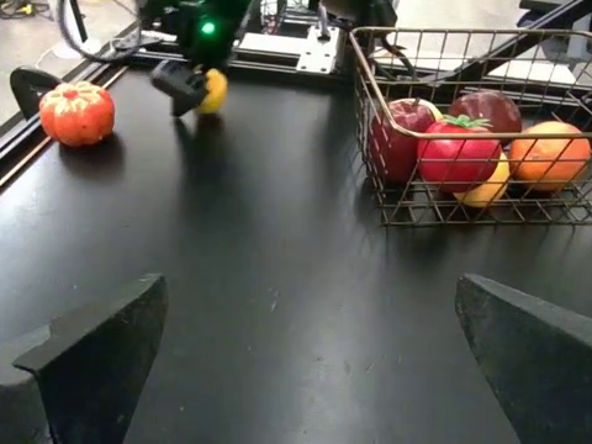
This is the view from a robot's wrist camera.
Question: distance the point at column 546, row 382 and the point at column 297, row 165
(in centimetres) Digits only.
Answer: 39.7

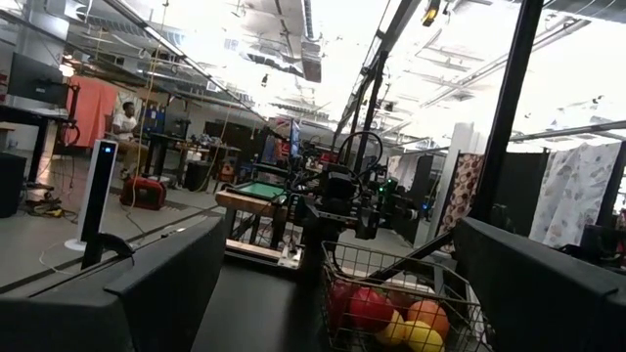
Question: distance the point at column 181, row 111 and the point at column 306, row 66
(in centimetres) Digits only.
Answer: 238.6

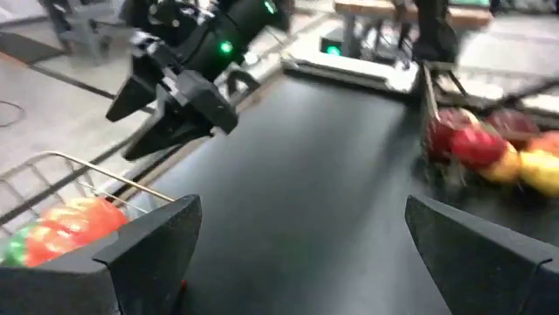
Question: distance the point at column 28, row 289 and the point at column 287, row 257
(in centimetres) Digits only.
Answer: 33.7

